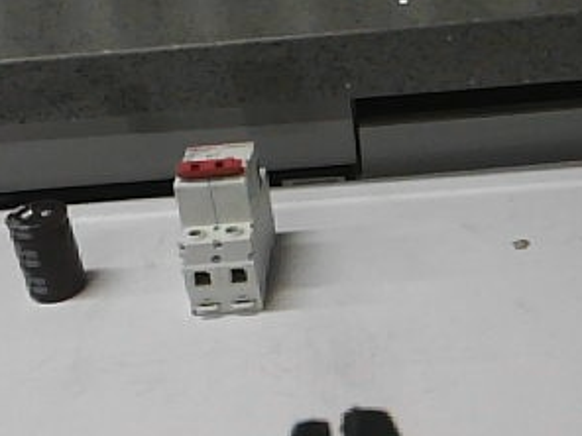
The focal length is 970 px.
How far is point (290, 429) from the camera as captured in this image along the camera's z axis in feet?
1.288

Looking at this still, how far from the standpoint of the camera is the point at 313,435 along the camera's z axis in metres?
0.114

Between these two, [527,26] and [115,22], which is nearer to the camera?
[527,26]

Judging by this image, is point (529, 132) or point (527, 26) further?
point (529, 132)

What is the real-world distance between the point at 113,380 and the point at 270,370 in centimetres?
7.1

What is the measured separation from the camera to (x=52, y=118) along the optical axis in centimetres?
56.2

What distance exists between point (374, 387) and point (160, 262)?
0.545ft

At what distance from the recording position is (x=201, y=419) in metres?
0.406

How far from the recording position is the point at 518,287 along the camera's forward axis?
0.460 metres

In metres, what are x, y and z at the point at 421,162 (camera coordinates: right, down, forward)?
(0.078, -0.034, 0.575)

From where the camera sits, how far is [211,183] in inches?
17.89

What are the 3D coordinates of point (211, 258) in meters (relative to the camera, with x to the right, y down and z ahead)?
(-0.037, 0.019, 0.458)

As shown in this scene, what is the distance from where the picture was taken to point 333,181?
588 mm

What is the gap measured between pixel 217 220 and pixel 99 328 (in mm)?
80

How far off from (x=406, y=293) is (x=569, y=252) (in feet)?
0.286

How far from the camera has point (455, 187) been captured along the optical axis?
559mm

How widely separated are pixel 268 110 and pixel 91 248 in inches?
5.02

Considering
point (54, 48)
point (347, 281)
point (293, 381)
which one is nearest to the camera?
point (293, 381)

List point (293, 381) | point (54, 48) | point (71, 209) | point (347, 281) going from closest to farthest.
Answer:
point (293, 381) < point (347, 281) < point (54, 48) < point (71, 209)

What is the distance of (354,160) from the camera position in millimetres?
580

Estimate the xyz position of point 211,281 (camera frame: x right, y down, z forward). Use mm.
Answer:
(-38, 31, 463)

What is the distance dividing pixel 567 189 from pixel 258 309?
19.4 cm

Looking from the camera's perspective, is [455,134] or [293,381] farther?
[455,134]
